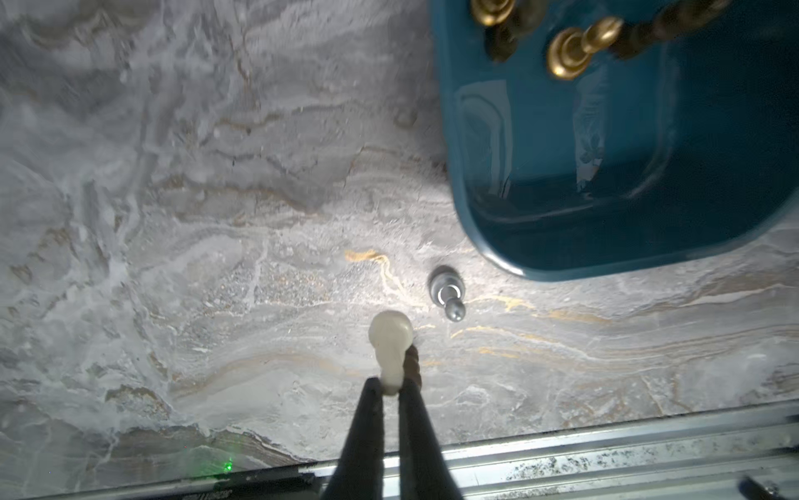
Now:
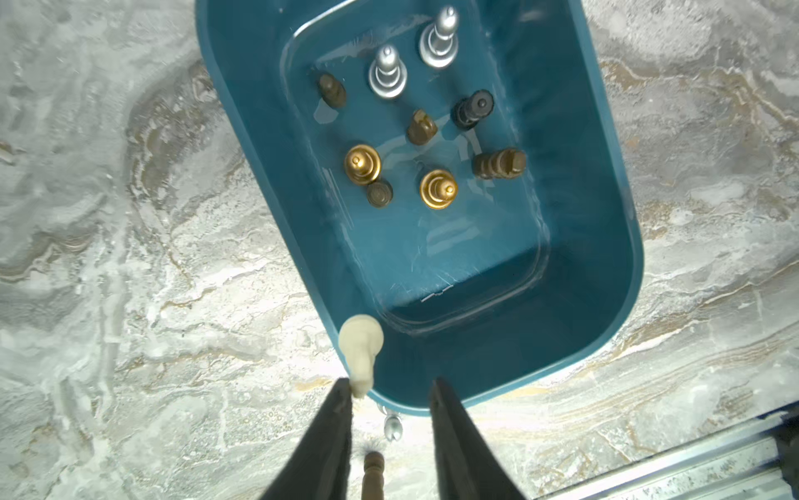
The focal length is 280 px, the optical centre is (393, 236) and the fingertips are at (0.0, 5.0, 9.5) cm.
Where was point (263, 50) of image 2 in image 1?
out of view
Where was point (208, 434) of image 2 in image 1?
[237, 284]
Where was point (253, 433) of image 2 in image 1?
[287, 294]
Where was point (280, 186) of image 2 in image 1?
out of view
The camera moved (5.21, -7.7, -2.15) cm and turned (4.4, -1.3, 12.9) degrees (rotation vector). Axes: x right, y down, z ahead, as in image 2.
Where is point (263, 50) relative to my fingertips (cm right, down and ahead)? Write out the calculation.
Same point in image 1: out of view, so can't triangulate
Depth by eye: about 16.6 cm
Right of the camera: about -7.8 cm
Down from the camera: about -10.3 cm
From the fingertips = (right, down, depth) - fingertips = (-7.8, -10.3, 16.6) - (0.0, 5.0, 9.5) = (-7.8, -15.3, 7.1) cm
Between the fingers? no
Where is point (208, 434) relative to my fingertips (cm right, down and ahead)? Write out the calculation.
Same point in image 1: (237, 284)
Lens distortion: small, but non-square pixels can throw off triangulation
Depth by eye: about 22.5 cm
Right of the camera: about -15.0 cm
Down from the camera: about 15.0 cm
From the fingertips = (right, down, depth) - fingertips = (-15.0, 15.0, 22.5) - (0.0, 5.0, 9.5) = (-15.0, 10.0, 13.0) cm
Between the fingers? no
